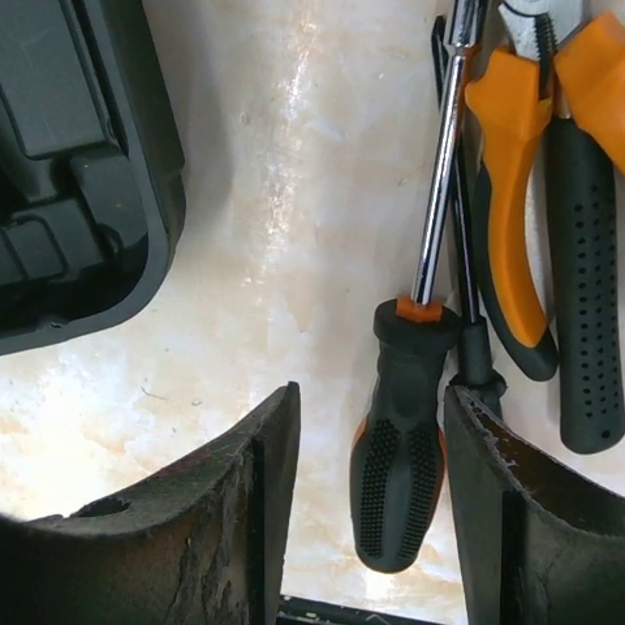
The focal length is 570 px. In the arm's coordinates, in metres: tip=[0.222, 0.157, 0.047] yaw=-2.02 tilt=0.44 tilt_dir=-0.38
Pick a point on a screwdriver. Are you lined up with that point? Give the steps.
Screwdriver: pixel (399, 449)
Going straight down, the gripper lands at: (373, 366)
Gap right in the image: about 0.008 m
Gap up in the image: about -0.024 m
Image right, in the arm's axes = (cos(yaw), sin(yaw)) = (cos(-2.02), sin(-2.02)) = (-0.434, -0.901)
Image up, in the arm's axes = (-sin(yaw), cos(yaw)) = (0.901, -0.434)
Move = gap right * image right + gap up * image up = 0.008 * (-0.434, -0.901) + (-0.024) * (0.901, -0.434) = (-0.025, 0.003) m
New position = tip + move = (0.222, 0.157) + (-0.025, 0.003) = (0.197, 0.160) m
Length of the move = sqrt((-0.025)^2 + 0.003^2) = 0.025 m
Lined up (within 0.02 m)? 0.025 >= 0.02, so no
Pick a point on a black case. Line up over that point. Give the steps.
Black case: pixel (11, 201)
Going straight down, the gripper lands at: (373, 366)
Gap right in the image: about -0.095 m
Gap up in the image: about 0.046 m
Image right, in the arm's axes = (cos(yaw), sin(yaw)) = (cos(-2.02), sin(-2.02)) = (-0.434, -0.901)
Image up, in the arm's axes = (-sin(yaw), cos(yaw)) = (0.901, -0.434)
Move = gap right * image right + gap up * image up = -0.095 * (-0.434, -0.901) + 0.046 * (0.901, -0.434) = (0.083, 0.066) m
New position = tip + move = (0.222, 0.157) + (0.083, 0.066) = (0.305, 0.223) m
Length of the move = sqrt(0.083^2 + 0.066^2) = 0.106 m
Lined up to begin with (within 0.02 m)? 0.106 >= 0.02, so no
